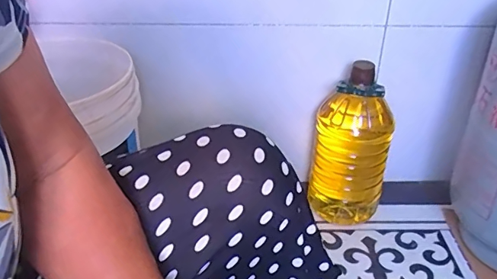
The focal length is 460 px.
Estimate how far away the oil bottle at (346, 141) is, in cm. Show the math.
Edge pixels: (362, 59), (343, 224)
True size ≈ 34.6 cm
Apparent size = √((362 − 343)² + (224 − 59)²) = 166 px
Distance = focal length × true size ÷ apparent size = 460 × 34.6 ÷ 166 = 95.9 cm
